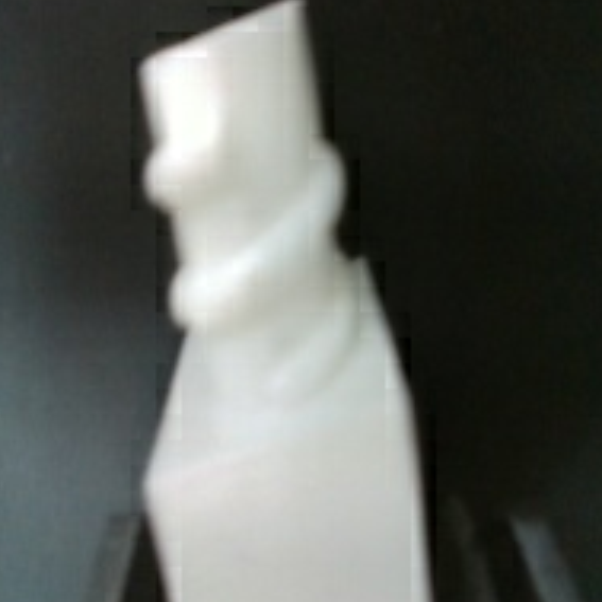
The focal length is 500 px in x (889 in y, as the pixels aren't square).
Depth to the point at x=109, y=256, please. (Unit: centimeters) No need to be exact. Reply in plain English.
The point at x=109, y=256 appears at a camera distance of 8 centimeters.
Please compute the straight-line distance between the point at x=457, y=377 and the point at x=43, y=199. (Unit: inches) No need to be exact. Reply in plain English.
As the crow flies, the point at x=457, y=377 to the point at x=43, y=199 is 3 inches.
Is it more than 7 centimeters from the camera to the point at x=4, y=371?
Yes.
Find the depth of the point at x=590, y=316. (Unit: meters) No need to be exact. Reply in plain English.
From the lens, the point at x=590, y=316 is about 0.09 meters away.
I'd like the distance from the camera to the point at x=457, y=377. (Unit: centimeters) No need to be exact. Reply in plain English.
The point at x=457, y=377 lies at roughly 9 centimeters from the camera.
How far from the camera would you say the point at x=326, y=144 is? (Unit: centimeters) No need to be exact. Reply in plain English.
Seen from the camera, the point at x=326, y=144 lies at a depth of 8 centimeters.
